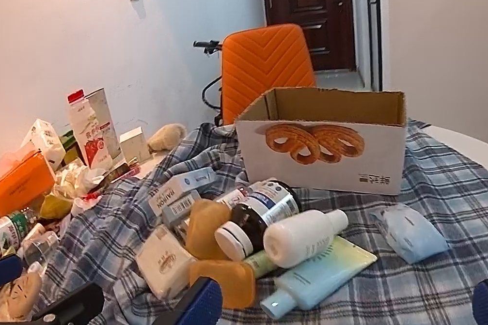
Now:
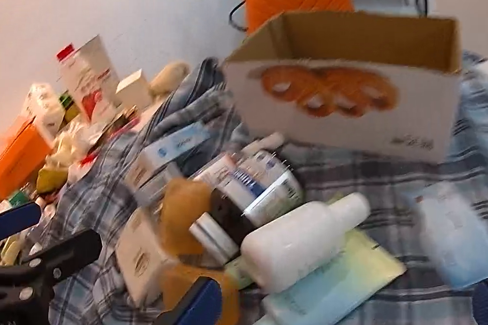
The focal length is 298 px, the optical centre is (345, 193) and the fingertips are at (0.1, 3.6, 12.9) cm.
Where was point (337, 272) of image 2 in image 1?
[329, 260]
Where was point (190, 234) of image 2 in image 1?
[214, 237]
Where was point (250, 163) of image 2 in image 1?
[262, 189]
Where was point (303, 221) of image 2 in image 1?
[307, 218]
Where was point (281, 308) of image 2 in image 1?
[292, 281]
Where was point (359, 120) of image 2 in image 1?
[336, 165]
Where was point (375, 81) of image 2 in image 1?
[349, 135]
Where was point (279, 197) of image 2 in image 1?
[284, 211]
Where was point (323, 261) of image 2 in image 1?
[320, 250]
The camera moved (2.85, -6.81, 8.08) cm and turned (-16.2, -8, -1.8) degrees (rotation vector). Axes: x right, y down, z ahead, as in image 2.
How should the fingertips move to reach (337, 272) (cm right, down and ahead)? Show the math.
Match in image 1: (329, 260)
Lens distortion: small
Corrected for the turn = (329, 260) rotated by (16.2, 8, 1.8) degrees = (370, 175)
Shift in y = 175 − 272 = -97 px
Pixels from centre = 175 − 193 = -18 px
Depth = (focal length × move down − pixels from centre × move ahead) ÷ shift = (298 × (-6.81) − (-18) × 8.08) ÷ (-97) = (-2029.38 − (-145.44)) ÷ (-97) = -1883.94 ÷ (-97) = 19.4 cm
Right of the camera ≈ -0.5 cm
Down from the camera ≈ 5.3 cm
From the fingertips = (right, down, depth) − fingertips = (-0.5, 5.3, 19.4) − (0.1, 3.6, 12.9) = (-0.6, 1.7, 6.5) cm
Would closing now pinch that exact spot? no
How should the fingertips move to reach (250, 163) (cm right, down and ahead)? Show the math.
Match in image 1: (262, 189)
Lens distortion: small
Corrected for the turn = (262, 189) rotated by (16.2, 8, 1.8) degrees = (304, 101)
Shift in y = 101 − 163 = -62 px
Pixels from centre = 101 − 193 = -92 px
Depth = (focal length × move down − pixels from centre × move ahead) ÷ shift = (298 × (-6.81) − (-92) × 8.08) ÷ (-62) = (-2029.38 − (-743.36)) ÷ (-62) = -1286.02 ÷ (-62) = 20.7 cm
Right of the camera ≈ -6.9 cm
Down from the camera ≈ -2.2 cm
From the fingertips = (right, down, depth) − fingertips = (-6.9, -2.2, 20.7) − (0.1, 3.6, 12.9) = (-7.0, -5.8, 7.8) cm
Would closing now pinch that exact spot? no
